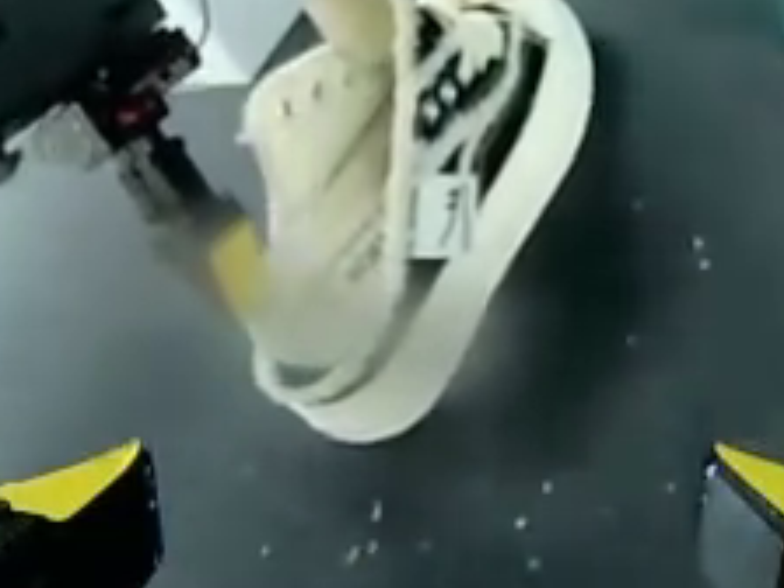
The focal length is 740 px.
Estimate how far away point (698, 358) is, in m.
0.27
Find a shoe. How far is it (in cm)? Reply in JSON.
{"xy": [418, 141], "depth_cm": 29.3}
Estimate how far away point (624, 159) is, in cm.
34.5
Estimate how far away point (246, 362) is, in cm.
36.8
